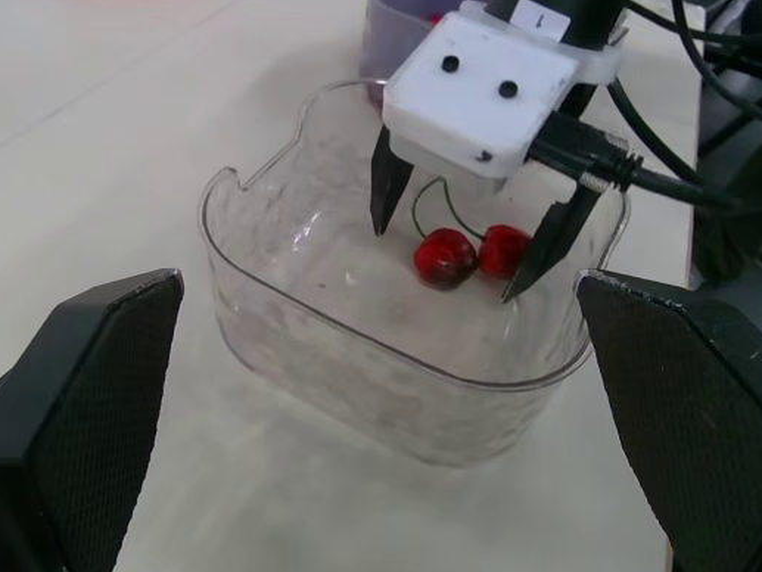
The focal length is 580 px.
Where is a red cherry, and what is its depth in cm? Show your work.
Position in the image: (445, 258)
Endpoints: (424, 281), (466, 238)
Span in the image = √((466 − 424)² + (281 − 238)²) = 60 px
True span ≈ 3.0 cm
Distance from the camera = focal length × true span / span in the image = 580 × 3.0 / 60 = 29.0 cm
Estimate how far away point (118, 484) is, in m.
0.072
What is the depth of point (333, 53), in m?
0.455
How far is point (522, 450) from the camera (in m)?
0.233
